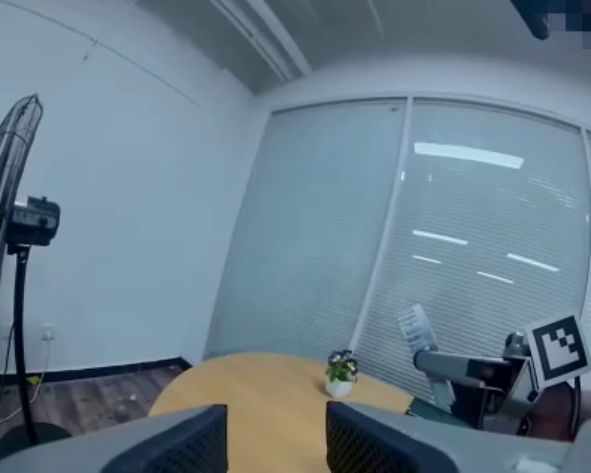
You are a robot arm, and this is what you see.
From where the camera sits, does the spot at pixel (381, 202) lie nearer than the table located at (264, 400)?
1: No
2: Yes
=> 1
How far does the camera sit from the spot at pixel (323, 442)?
1: 0.8 m
2: 0.4 m
=> 2
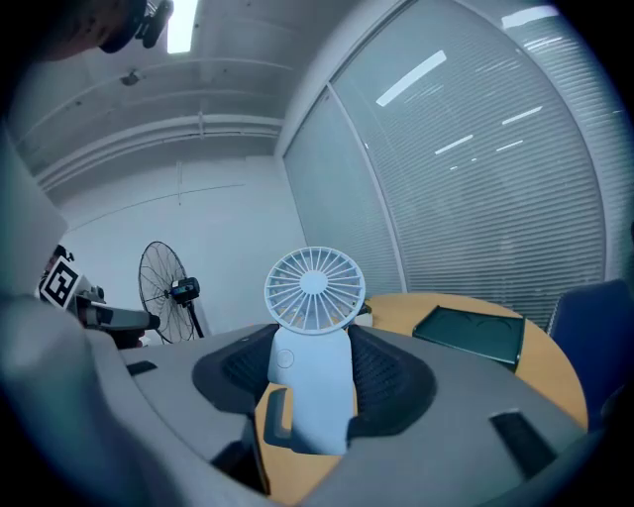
From where the camera sits, does the spot at pixel (410, 269) lie nearer than the spot at pixel (440, 300)?
1: Yes
2: No
=> 2
How far does the camera sit from the spot at pixel (394, 216)?
1: 0.5 m
2: 1.5 m
3: 0.3 m
4: 0.8 m
=> 4
